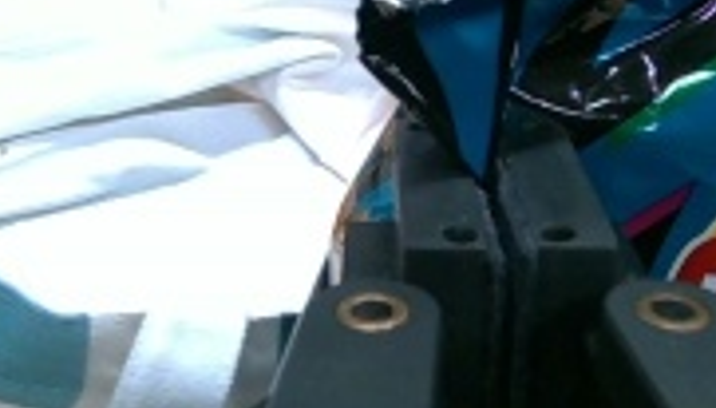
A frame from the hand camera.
[request] the point at (496, 251) or the point at (195, 45) nearer to camera
[reply] point at (496, 251)
[request] the point at (658, 144) or the point at (61, 346) nearer to camera
[reply] point at (658, 144)
[request] the point at (456, 29) or the point at (168, 263) nearer to camera
[reply] point at (456, 29)
[request] Please report the distance between the lens and the point at (342, 120). (Unit: inches) Leave out the unit.
[reply] 16.2
[request] how far between the point at (168, 263) and the point at (456, 29)
(Unit: inches) Leave out the unit.
[reply] 10.2
[request] Roughly how far is the point at (61, 346) from the point at (342, 120) in the actual scene? (Unit: inches) Leave out the unit.
[reply] 8.9
